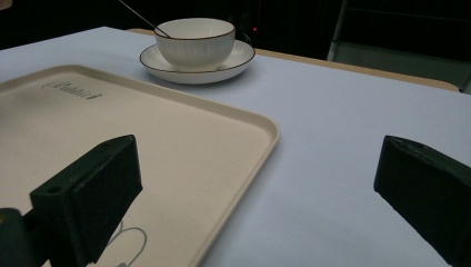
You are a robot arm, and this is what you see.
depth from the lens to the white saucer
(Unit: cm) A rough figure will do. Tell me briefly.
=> Close to 38 cm.
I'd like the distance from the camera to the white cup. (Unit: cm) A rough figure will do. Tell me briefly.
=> It's 30 cm away.
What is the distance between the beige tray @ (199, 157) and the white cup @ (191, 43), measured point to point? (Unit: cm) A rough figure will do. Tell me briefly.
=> Close to 16 cm.
